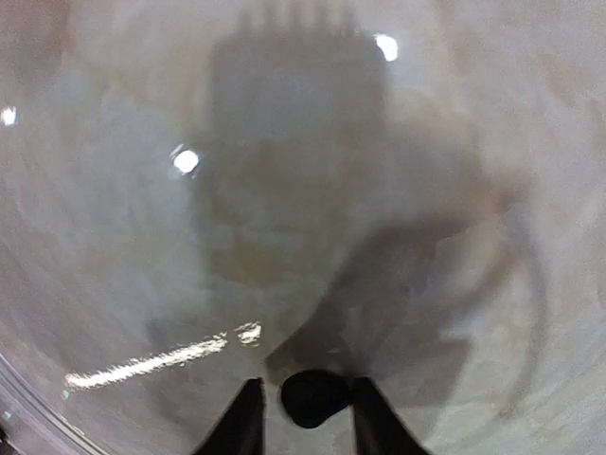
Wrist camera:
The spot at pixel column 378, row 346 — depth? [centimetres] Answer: 9 centimetres.
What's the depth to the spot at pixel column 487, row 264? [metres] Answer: 0.07 metres.
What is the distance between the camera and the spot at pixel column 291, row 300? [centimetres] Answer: 8 centimetres.
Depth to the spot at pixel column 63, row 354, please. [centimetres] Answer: 12 centimetres.
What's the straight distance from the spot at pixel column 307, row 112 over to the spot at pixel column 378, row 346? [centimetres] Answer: 7 centimetres.
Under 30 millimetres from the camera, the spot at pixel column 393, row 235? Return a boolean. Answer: False
